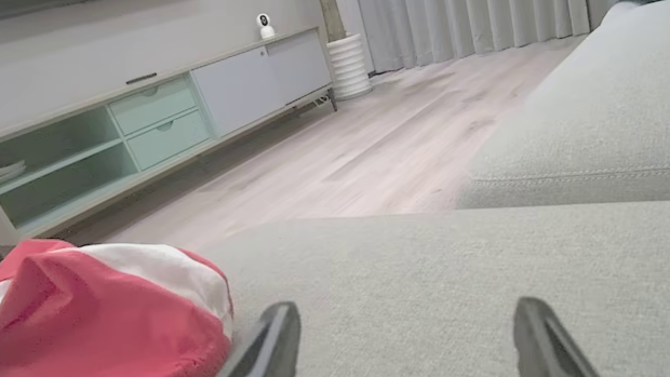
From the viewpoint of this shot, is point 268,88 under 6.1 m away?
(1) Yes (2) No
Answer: (1) Yes
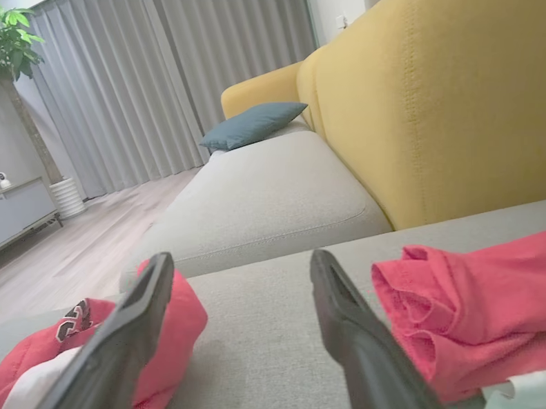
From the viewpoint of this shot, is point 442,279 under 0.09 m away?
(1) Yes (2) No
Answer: (2) No
